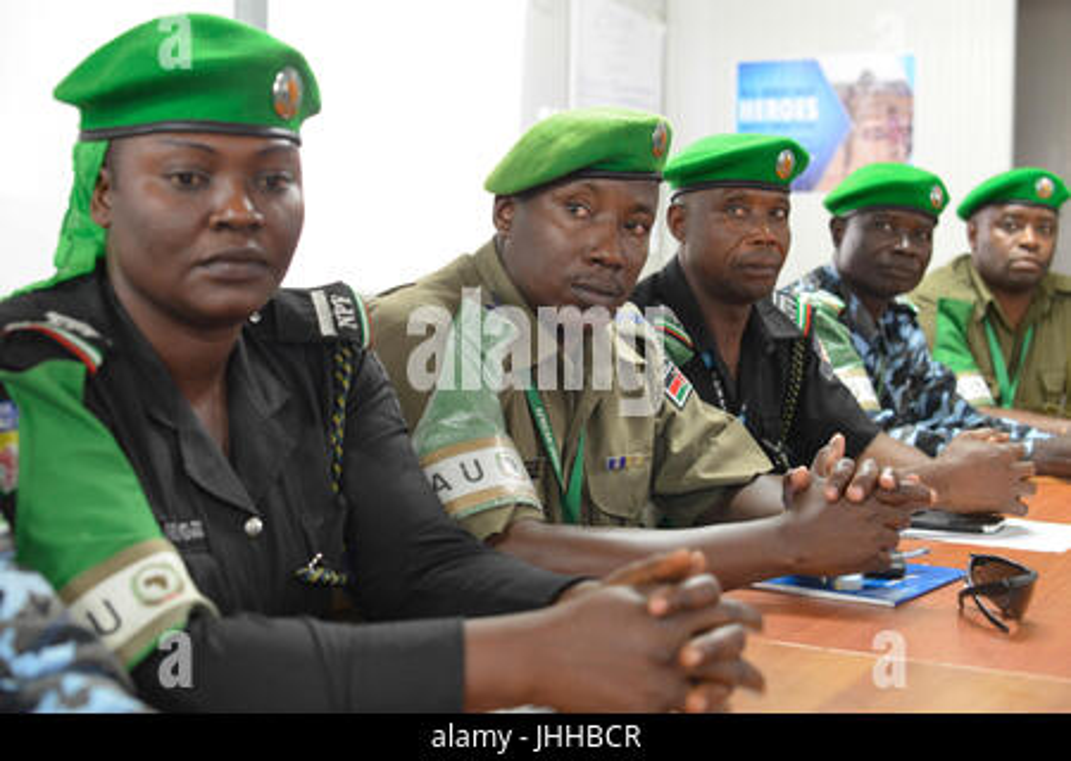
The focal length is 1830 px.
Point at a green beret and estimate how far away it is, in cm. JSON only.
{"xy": [191, 82], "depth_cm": 185.4}
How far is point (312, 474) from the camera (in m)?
2.024
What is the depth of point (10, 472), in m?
1.734
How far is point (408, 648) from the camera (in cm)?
169.7
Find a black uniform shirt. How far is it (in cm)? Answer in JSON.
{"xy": [762, 376], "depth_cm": 300.8}
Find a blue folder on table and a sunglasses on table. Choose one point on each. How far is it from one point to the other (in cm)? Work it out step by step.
Blue folder on table: pixel (869, 586), depth ~ 226.6 cm
Sunglasses on table: pixel (998, 588), depth ~ 213.0 cm
Gap across the image ~ 12.5 cm
Depth gap = 226.6 - 213.0 = 13.6 cm
Straight-line distance = sqrt(gap across the image**2 + depth gap**2) = sqrt(12.5**2 + 13.6**2) = 18.5 cm
